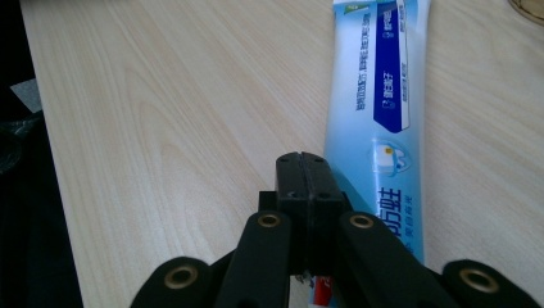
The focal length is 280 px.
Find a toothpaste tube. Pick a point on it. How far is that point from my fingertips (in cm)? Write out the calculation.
Where the fingertips would meet: at (293, 170), depth ≈ 11.2 cm
Toothpaste tube: at (375, 125), depth ≈ 11.5 cm
Forward = object depth - fingertip depth = 11.5 - 11.2 = 0.3 cm
Right of the fingertips ≈ 3.4 cm
Down from the fingertips ≈ -1.8 cm
Straight-line distance = sqrt(forward^2 + right^2 + down^2) = sqrt(0.3^2 + 3.4^2 + (-1.8)^2) = 3.9 cm
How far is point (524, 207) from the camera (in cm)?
11.4
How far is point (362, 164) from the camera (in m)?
0.108
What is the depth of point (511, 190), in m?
0.117
